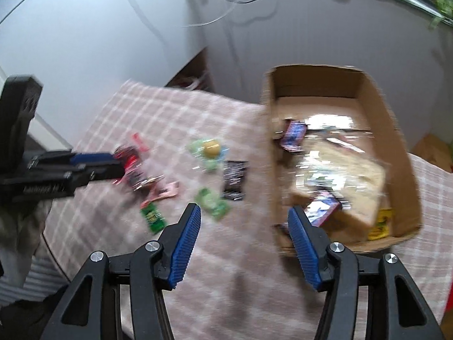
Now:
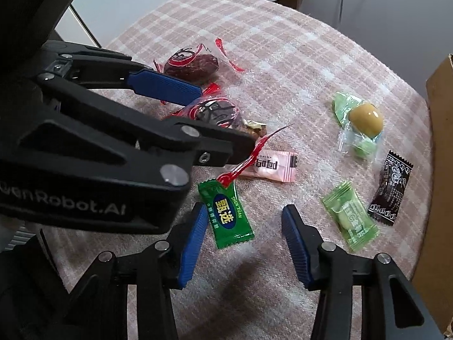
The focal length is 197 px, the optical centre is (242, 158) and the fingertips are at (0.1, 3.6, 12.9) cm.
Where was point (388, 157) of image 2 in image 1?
[227, 164]
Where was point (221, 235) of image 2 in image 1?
[153, 228]
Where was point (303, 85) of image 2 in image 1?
[178, 145]
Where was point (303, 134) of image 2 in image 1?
[180, 170]
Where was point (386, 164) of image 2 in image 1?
[225, 169]
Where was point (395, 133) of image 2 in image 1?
[236, 147]
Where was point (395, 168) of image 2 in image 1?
[231, 168]
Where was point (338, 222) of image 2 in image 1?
[203, 207]
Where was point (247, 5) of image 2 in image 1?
[149, 98]
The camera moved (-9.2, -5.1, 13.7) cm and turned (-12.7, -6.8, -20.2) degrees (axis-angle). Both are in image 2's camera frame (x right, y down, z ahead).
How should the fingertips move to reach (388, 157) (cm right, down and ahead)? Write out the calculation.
Match in image 1: (227, 164)
Lens distortion: too large to triangulate
Depth by eye: about 11.8 cm
Right of the camera: about 11.0 cm
Down from the camera: about -0.1 cm
Offset = (right, down, depth) - fingertips = (11.0, -0.1, 11.8) - (0.1, 3.6, 12.9) = (10.9, -3.7, -1.1) cm
Between the fingers? no
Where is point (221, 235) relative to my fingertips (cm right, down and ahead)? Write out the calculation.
Match in image 1: (153, 228)
Lens distortion: significant, but it mostly cancels in the depth
Without the rotation = (153, 228) rotated by (12.7, 6.8, 20.2) degrees = (172, 153)
Disparity in y = 153 - 235 = -82 px
Pixels from centre = 153 - 158 = -5 px
Depth = (focal length * move down - pixels from centre * move ahead) / disparity = (197 * (-5.1) - (-5) * 13.7) / (-82) = (-1004.7 - (-68.5)) / (-82) = -936.2 / (-82) = 11.4 cm
Right of the camera: about -1.3 cm
Down from the camera: about 4.7 cm
Offset = (right, down, depth) - fingertips = (-1.3, 4.7, 11.4) - (0.1, 3.6, 12.9) = (-1.4, 1.1, -1.5) cm
Between the fingers? yes
